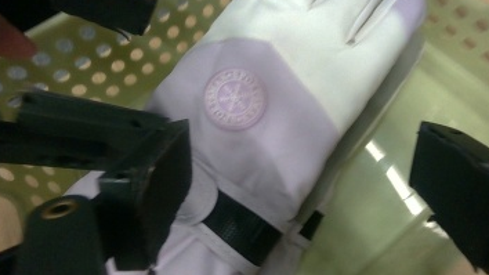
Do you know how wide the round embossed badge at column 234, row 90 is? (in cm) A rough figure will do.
3
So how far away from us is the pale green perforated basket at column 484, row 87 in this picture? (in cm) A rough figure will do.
20
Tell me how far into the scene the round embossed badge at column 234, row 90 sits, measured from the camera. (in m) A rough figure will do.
0.14
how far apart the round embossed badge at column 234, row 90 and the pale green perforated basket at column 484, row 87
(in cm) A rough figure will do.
17
